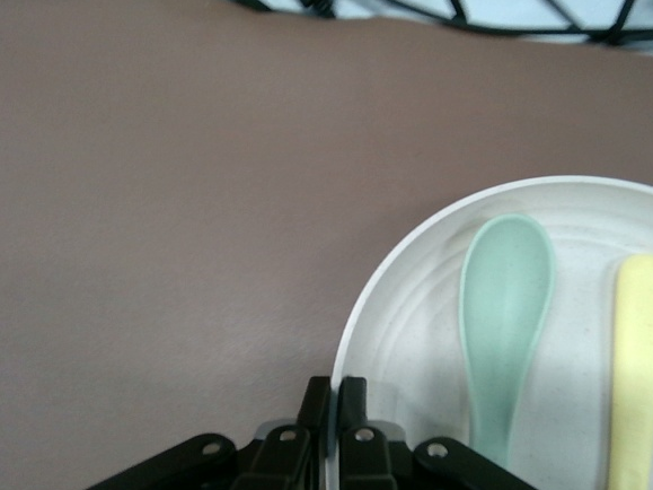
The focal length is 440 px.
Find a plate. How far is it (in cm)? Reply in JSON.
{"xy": [417, 318], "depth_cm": 17.8}
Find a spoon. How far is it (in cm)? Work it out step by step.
Location: (505, 307)
Opposite edges: (459, 328), (535, 345)
Size in the image = √((535 - 459)² + (345 - 328)²) = 78 px
Actual size ≈ 3.1 cm
Distance = focal length × actual size / size in the image = 440 × 3.1 / 78 = 17.5 cm
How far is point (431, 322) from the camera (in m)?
0.178
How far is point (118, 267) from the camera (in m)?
0.213
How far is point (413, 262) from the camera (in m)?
0.175
